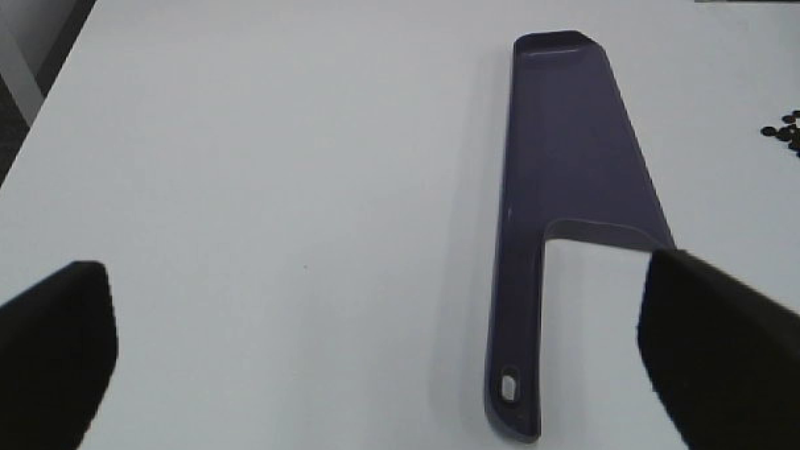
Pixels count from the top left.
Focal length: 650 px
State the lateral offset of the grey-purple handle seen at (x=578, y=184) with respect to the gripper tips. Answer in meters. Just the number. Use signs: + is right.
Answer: +0.152
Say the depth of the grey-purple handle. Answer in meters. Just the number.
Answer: 0.473
